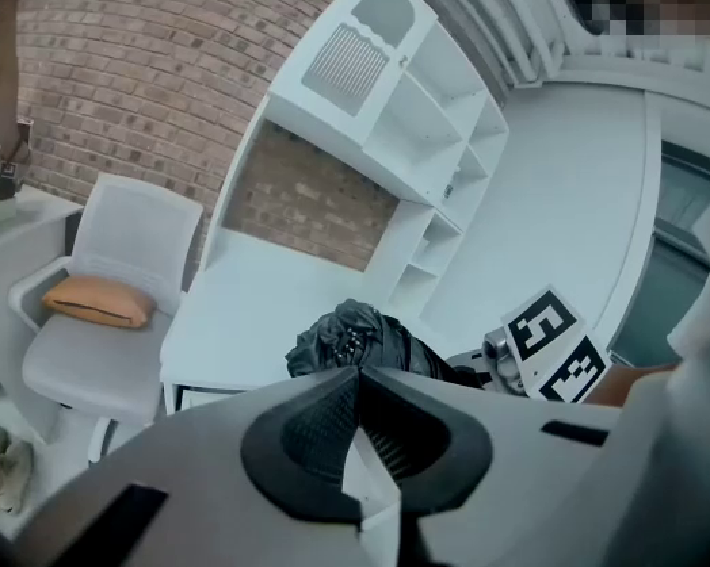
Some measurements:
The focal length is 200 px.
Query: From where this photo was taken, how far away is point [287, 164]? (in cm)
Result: 72.7 cm
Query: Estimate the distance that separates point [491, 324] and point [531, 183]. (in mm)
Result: 922 mm
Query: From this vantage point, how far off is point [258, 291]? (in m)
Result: 0.567 m
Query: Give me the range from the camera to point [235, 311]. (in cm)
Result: 43.9 cm
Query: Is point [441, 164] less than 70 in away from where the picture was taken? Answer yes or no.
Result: Yes
